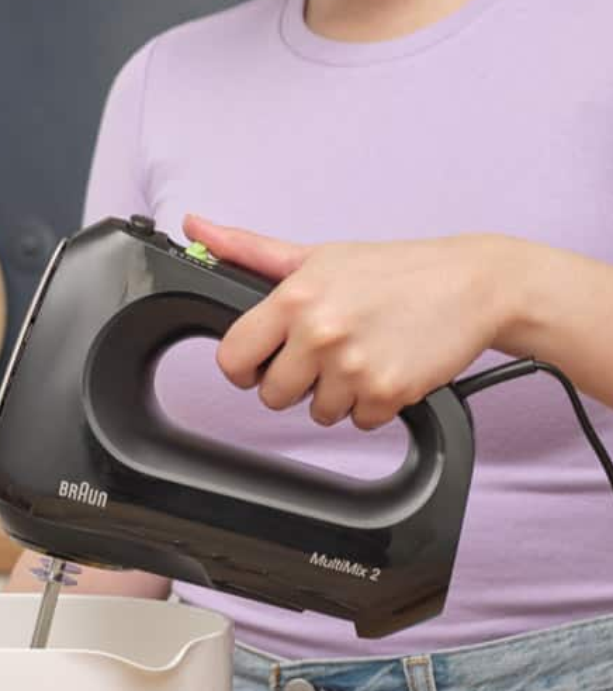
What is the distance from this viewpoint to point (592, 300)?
1.03 metres

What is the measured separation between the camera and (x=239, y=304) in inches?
38.9

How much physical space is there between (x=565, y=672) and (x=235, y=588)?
30 centimetres

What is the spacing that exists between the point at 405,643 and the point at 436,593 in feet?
0.89

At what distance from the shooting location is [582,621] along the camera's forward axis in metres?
1.30

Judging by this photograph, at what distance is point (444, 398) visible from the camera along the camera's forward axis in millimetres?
1009

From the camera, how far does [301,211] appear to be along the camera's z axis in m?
1.36

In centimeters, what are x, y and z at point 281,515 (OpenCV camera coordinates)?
(-1, 7, 101)

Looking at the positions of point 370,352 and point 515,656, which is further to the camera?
point 515,656

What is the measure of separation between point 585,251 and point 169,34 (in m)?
0.38

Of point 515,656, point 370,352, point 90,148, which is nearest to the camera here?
point 370,352

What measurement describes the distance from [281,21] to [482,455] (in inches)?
12.8

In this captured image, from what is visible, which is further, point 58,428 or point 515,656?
point 515,656

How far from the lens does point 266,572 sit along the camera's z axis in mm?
1023

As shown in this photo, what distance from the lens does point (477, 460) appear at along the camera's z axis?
1311 millimetres

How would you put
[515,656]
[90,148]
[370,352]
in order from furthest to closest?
[90,148] > [515,656] > [370,352]

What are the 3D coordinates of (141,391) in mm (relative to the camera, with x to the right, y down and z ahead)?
(-71, 20, 1012)

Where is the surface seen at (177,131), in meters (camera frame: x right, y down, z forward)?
(-0.08, -0.13, 1.45)

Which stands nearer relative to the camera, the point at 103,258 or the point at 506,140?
the point at 103,258

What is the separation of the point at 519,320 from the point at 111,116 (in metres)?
0.57

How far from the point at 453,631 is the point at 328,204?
25 centimetres

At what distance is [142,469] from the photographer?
1.00m

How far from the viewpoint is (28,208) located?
295cm
